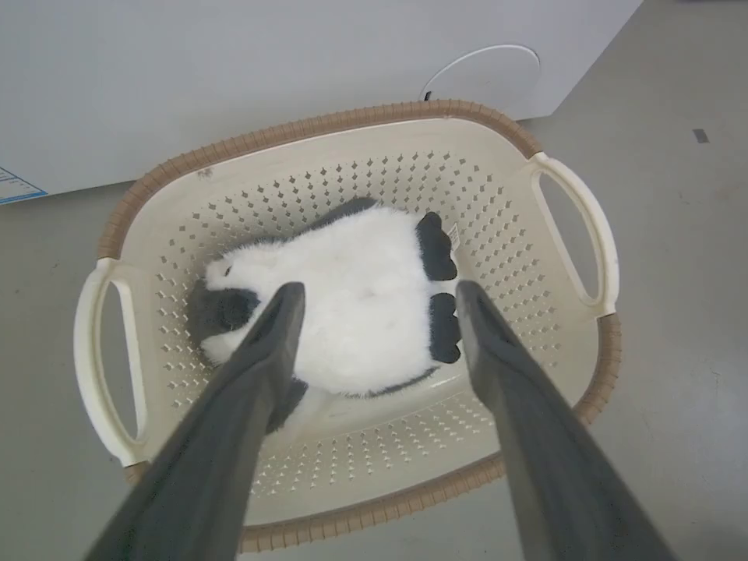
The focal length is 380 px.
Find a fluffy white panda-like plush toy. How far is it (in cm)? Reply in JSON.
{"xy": [360, 312], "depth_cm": 25.7}
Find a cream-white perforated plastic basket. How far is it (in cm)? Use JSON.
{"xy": [328, 122], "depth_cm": 26.9}
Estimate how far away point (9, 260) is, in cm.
38.3
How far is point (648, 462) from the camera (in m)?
0.364
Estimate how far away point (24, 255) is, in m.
0.385
